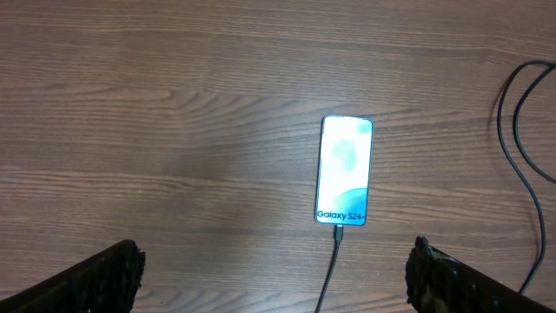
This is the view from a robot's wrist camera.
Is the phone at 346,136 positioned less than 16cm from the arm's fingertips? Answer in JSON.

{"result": false}

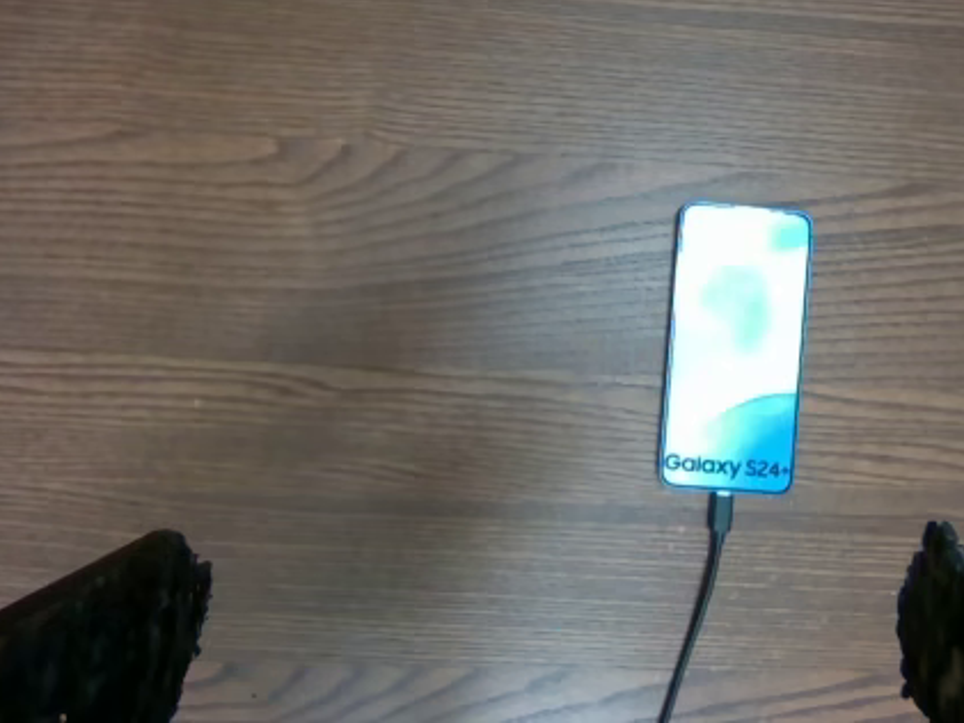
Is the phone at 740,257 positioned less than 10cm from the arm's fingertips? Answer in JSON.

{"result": false}

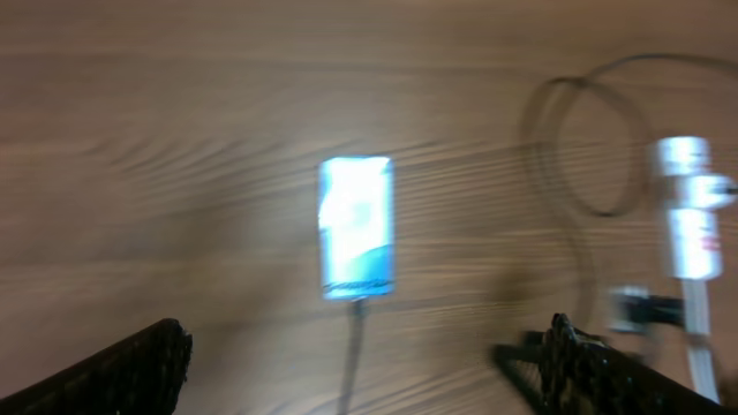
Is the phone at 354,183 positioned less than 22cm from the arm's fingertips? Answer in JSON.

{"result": false}

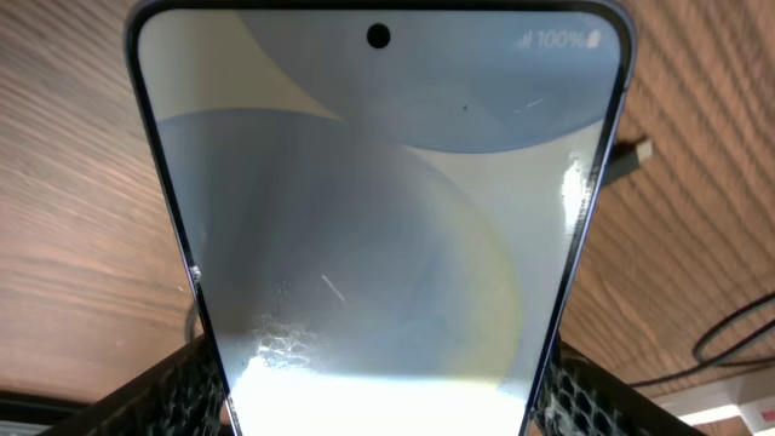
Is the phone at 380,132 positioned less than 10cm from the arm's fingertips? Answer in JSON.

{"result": true}

